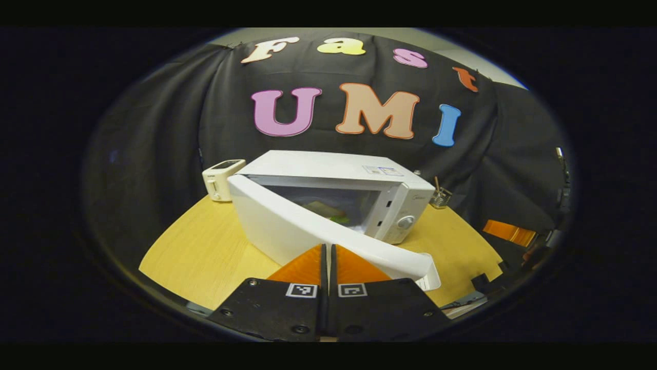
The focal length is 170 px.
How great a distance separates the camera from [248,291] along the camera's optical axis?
6.3 cm

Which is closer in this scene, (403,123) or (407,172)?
(407,172)

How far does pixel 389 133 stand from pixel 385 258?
0.64 metres

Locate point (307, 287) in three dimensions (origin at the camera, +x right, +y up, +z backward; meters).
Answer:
(-0.012, -0.062, -0.073)

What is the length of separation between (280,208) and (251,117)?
2.128 feet

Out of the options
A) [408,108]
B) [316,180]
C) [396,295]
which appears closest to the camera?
[396,295]

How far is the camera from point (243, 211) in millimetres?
270

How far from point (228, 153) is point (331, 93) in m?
0.57

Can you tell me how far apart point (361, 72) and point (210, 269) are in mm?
899

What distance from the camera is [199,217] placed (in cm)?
43.4

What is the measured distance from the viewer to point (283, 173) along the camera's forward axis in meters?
0.28

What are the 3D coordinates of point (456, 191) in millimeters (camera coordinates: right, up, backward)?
(824, -31, -816)

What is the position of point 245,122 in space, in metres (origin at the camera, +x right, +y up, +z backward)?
(-0.384, 0.340, -0.628)

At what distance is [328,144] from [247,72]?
0.57 metres

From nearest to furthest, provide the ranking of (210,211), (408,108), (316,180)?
(316,180)
(210,211)
(408,108)

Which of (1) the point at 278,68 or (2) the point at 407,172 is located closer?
(2) the point at 407,172

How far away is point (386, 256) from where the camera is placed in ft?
0.45

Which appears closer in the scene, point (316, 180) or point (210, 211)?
point (316, 180)

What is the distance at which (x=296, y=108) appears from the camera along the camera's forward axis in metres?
0.59

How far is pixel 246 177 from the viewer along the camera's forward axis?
0.890 feet

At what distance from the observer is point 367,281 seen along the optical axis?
0.09 m

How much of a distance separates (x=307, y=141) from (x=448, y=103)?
0.72m

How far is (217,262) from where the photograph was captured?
28.9 cm
